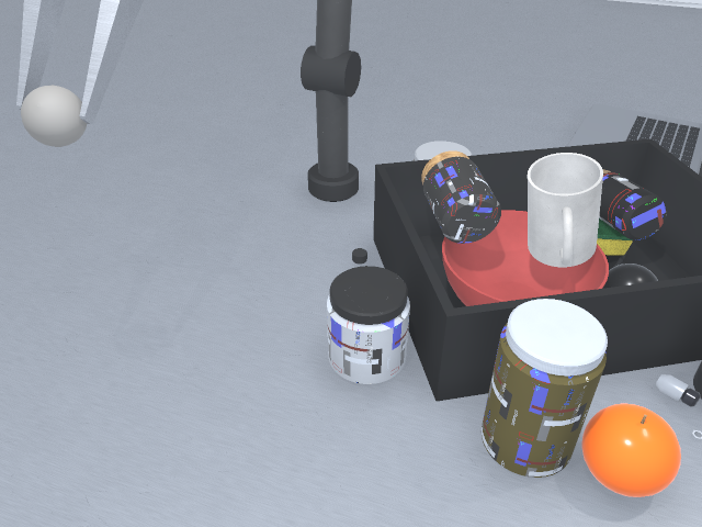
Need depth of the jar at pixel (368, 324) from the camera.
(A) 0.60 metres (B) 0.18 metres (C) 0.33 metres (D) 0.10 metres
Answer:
(A) 0.60 metres
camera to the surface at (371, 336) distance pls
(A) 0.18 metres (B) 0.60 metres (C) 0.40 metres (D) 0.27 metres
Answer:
(B) 0.60 metres
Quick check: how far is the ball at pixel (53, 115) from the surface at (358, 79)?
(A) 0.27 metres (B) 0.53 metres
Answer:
(B) 0.53 metres
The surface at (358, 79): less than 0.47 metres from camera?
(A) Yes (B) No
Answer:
(B) No
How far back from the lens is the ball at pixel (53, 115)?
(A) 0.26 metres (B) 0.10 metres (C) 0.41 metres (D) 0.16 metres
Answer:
(C) 0.41 metres
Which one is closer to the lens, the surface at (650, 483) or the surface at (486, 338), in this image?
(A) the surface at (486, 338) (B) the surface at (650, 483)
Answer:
(B) the surface at (650, 483)
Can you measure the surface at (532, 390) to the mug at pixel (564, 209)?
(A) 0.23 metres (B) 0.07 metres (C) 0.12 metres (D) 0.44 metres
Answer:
(A) 0.23 metres
